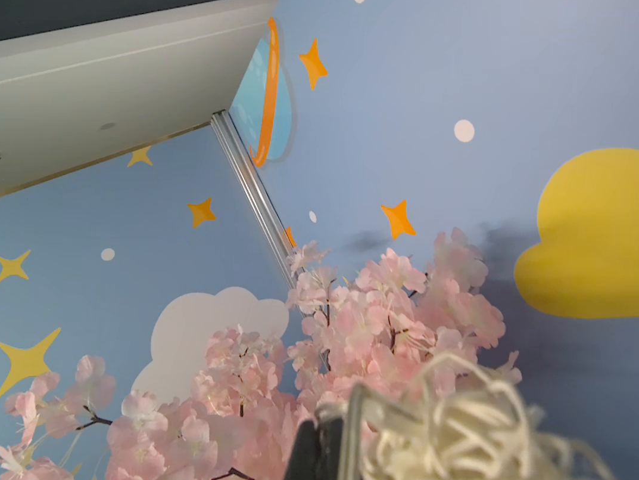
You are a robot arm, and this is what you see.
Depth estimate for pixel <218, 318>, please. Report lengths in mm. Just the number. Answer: 805
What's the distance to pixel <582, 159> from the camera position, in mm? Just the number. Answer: 308
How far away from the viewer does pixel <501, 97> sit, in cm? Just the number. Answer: 34.0
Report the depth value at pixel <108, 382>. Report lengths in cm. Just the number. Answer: 34.7
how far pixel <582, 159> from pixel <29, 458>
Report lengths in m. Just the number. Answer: 0.452
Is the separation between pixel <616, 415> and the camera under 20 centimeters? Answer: No.
